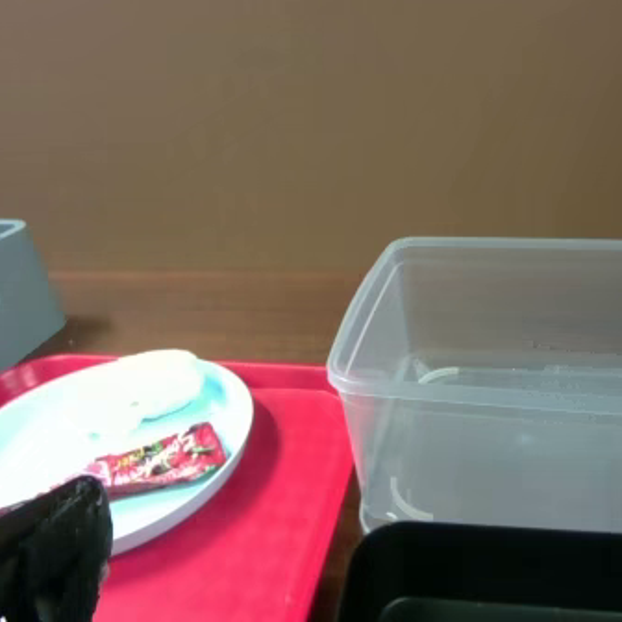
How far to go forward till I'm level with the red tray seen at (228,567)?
144 mm
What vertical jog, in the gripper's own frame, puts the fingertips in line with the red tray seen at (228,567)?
184 mm down
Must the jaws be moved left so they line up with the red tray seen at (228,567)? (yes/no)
yes
